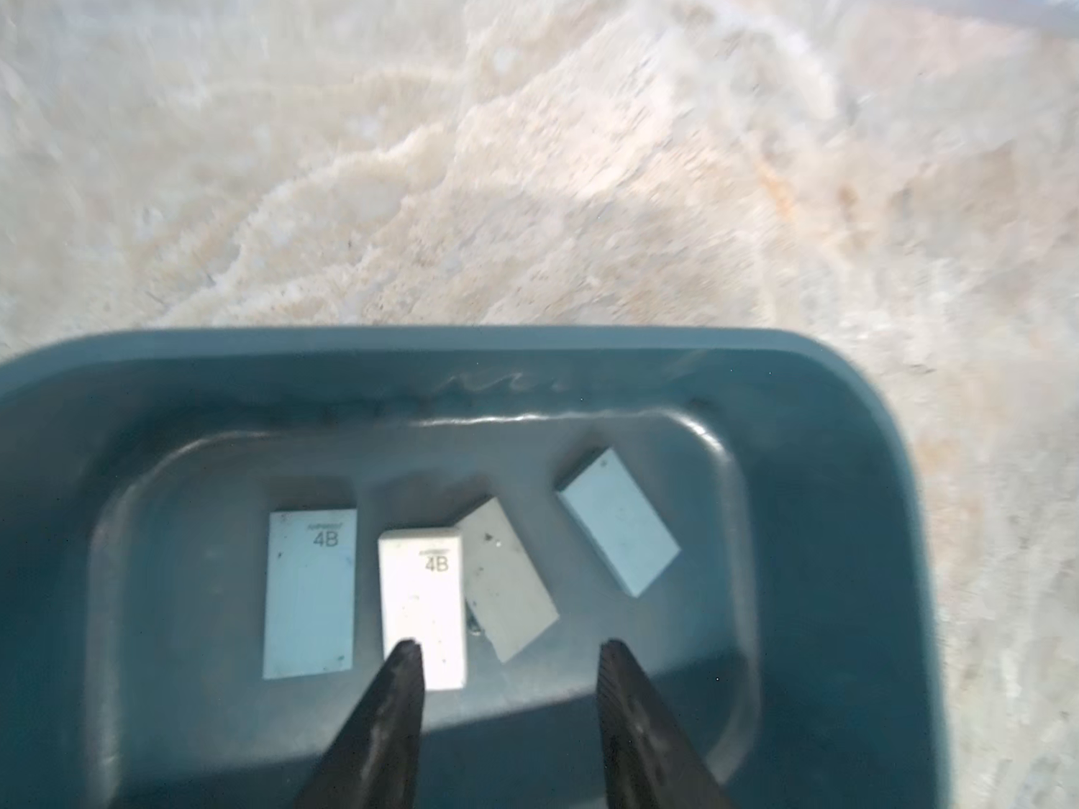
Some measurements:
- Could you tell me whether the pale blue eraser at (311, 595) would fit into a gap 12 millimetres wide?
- No.
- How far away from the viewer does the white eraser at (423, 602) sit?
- Approx. 145 millimetres.
